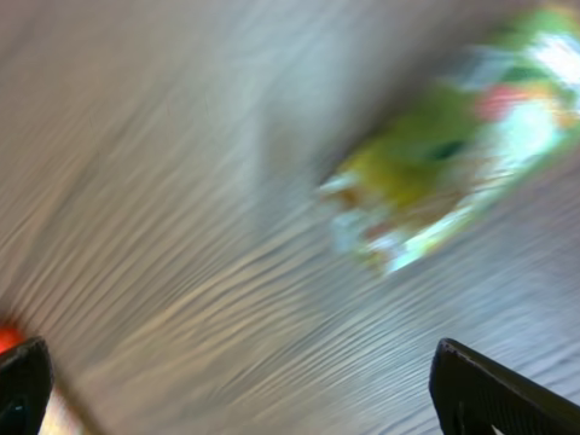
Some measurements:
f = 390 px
the green packet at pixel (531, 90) separation from fingertips: 199 millimeters.
